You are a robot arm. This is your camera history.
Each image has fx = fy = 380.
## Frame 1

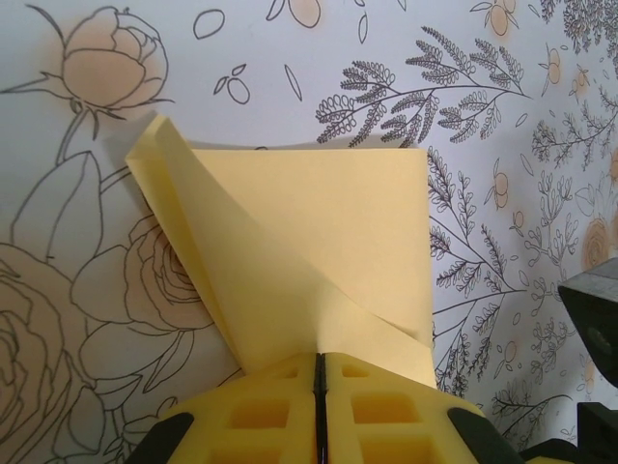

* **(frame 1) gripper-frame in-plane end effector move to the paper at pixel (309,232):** left by 0.1 inches / up by 1.3 inches
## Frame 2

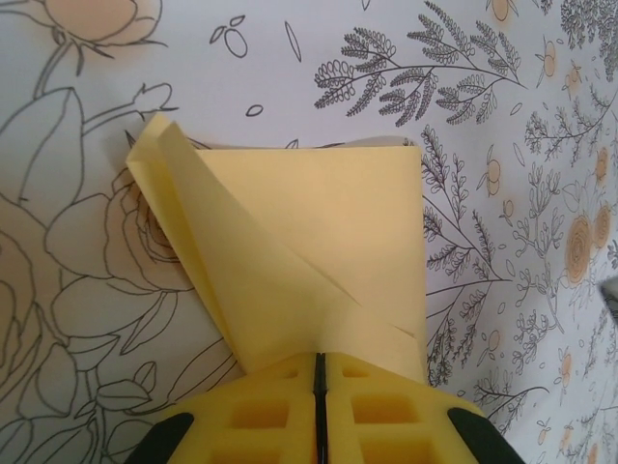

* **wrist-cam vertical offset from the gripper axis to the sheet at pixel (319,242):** up by 1.2 inches
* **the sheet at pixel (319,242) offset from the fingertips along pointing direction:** 0.5 inches
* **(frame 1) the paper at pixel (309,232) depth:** 3.6 inches
